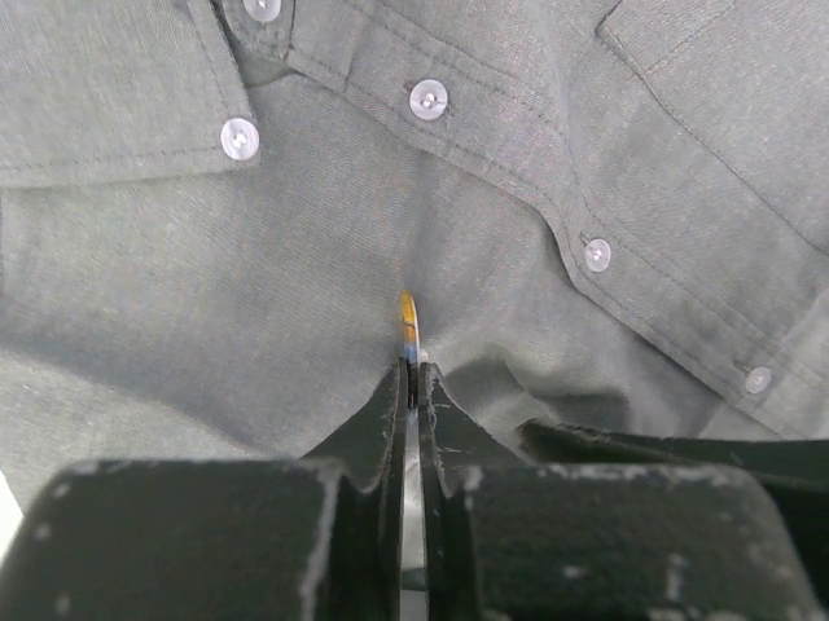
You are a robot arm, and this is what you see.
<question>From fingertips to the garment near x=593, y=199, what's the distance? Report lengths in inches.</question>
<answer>About 3.4 inches.</answer>
